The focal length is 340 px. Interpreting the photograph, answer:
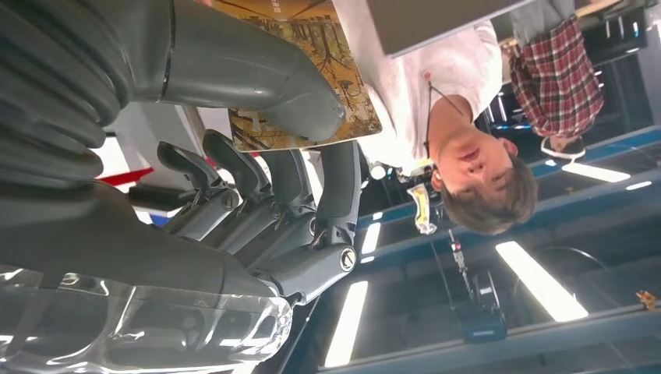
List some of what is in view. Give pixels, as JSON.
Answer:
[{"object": "patterned card", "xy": [312, 47]}]

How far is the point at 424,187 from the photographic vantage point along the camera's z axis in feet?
7.055

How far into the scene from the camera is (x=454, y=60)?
3.015 feet

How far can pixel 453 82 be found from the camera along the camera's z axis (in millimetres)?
931

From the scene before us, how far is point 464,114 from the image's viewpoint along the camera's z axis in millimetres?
917

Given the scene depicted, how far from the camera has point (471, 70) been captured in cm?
93.6
